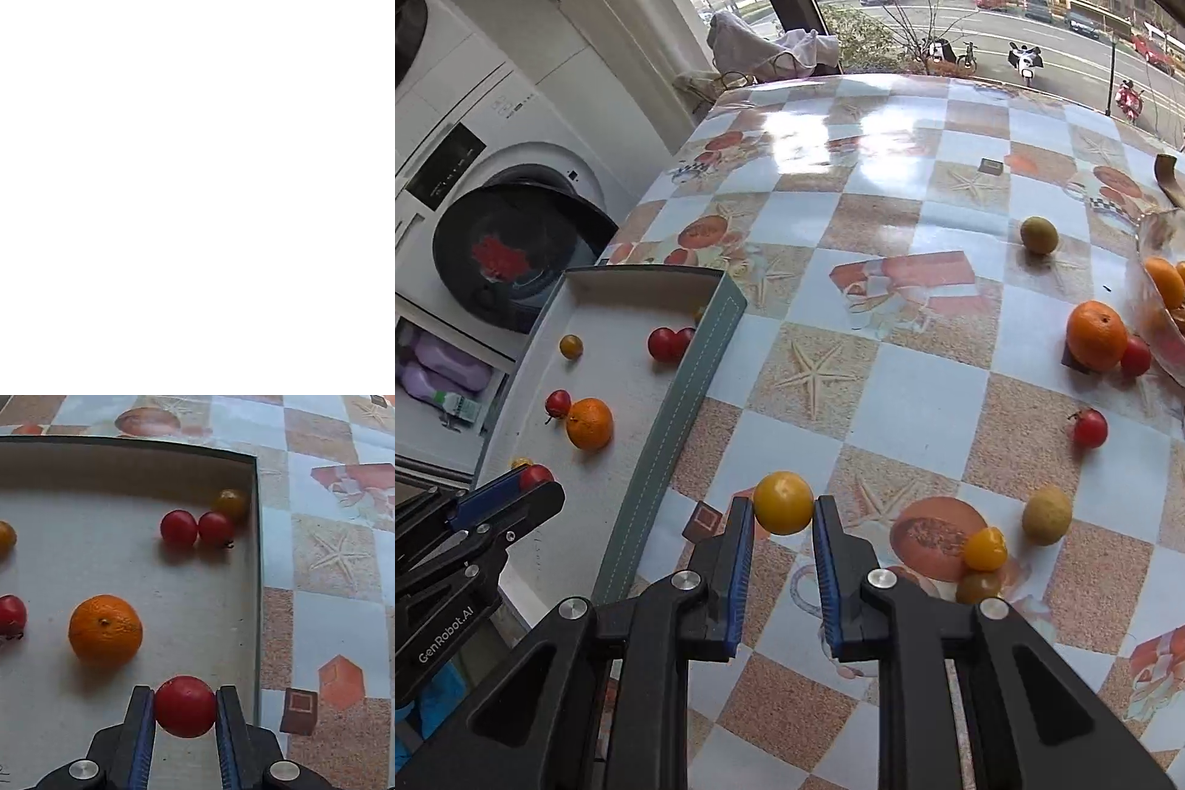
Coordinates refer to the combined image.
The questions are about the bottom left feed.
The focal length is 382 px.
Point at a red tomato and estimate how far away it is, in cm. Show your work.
Pixel: (185, 707)
Edges: (185, 676), (185, 738)
Size in the image = 738 - 676 = 62 px
True size ≈ 2.0 cm
Depth = focal length · true size / size in the image = 382 · 2.0 / 62 = 12.3 cm
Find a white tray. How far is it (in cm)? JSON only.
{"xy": [58, 474], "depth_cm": 25.4}
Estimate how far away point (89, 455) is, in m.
0.24
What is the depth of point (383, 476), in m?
0.28
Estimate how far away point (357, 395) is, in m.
0.34
